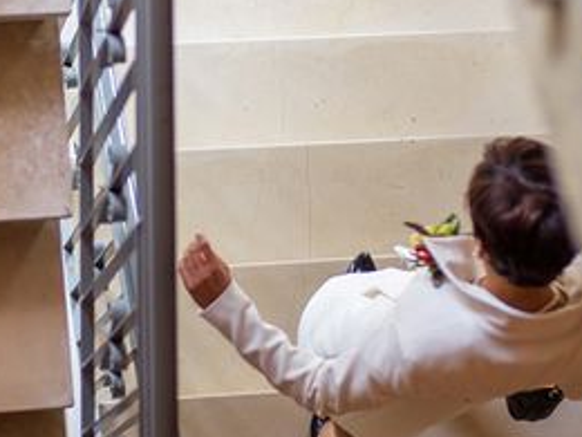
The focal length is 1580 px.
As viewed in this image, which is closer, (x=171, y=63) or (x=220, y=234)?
(x=171, y=63)

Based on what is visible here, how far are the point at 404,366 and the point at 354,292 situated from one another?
0.51 meters

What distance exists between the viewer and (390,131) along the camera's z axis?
145 inches

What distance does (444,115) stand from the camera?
12.2ft

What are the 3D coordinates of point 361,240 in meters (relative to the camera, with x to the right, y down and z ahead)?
(0.16, 0.05, 3.52)

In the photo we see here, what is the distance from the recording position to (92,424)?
9.52ft

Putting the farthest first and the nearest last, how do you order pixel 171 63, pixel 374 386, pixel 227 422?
pixel 227 422
pixel 374 386
pixel 171 63

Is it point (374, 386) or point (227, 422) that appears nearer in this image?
point (374, 386)

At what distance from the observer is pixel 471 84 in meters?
3.76

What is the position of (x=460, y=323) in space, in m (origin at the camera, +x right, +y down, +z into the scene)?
(0.27, 0.17, 2.53)

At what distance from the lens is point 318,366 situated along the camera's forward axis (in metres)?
2.66

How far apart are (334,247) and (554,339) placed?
102 cm

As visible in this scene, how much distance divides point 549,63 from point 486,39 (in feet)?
7.95

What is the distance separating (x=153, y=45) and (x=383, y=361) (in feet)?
2.56

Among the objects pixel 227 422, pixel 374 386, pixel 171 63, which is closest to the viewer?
pixel 171 63

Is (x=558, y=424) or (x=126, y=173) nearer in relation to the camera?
(x=126, y=173)

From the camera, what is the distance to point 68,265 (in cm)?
344

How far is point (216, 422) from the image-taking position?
10.5ft

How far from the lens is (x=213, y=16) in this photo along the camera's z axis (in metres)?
3.80

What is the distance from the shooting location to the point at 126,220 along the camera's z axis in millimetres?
2421

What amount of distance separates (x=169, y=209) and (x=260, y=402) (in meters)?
1.21

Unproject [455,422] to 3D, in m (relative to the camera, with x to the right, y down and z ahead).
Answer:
(0.34, 0.42, 3.30)

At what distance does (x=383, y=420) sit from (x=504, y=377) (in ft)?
1.22
